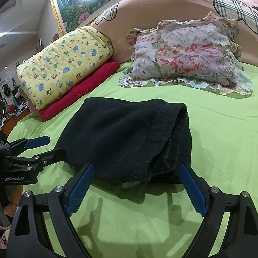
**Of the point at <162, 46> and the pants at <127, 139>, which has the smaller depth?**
The pants at <127, 139>

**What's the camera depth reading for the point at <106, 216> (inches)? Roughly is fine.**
6 in

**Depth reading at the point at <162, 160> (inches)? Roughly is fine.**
5 in

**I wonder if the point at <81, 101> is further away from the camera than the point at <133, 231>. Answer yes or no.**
Yes

